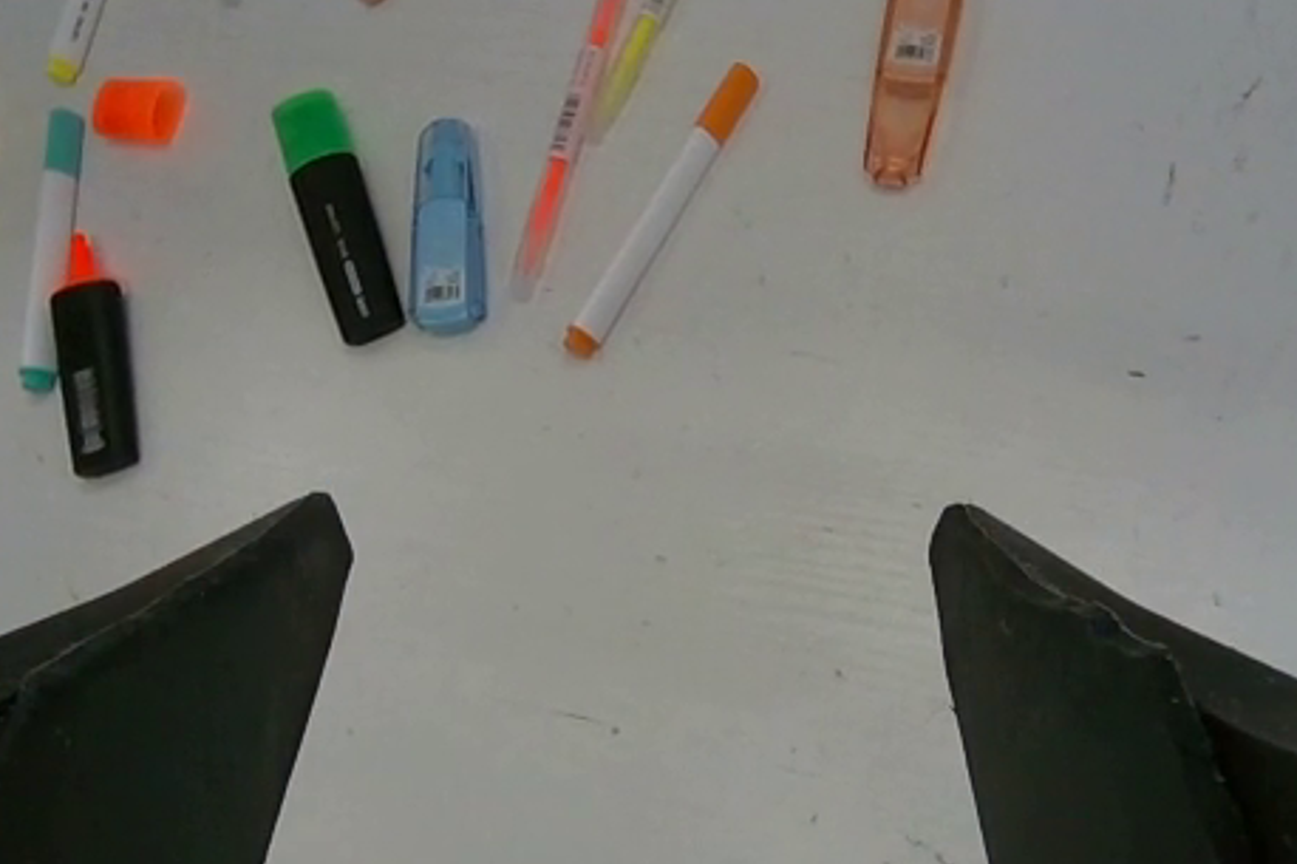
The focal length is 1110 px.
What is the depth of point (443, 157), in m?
0.414
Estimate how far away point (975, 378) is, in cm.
36.3
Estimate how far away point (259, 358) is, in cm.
41.6
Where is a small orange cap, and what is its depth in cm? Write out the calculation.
Pixel: (734, 92)
Edge pixels: (710, 132), (752, 68)
Apparent size = sqrt((752 - 710)**2 + (132 - 68)**2) = 77 px
True size ~ 2.9 cm
Distance from the camera = focal length * true size / apparent size = 1110 * 2.9 / 77 = 41.8 cm
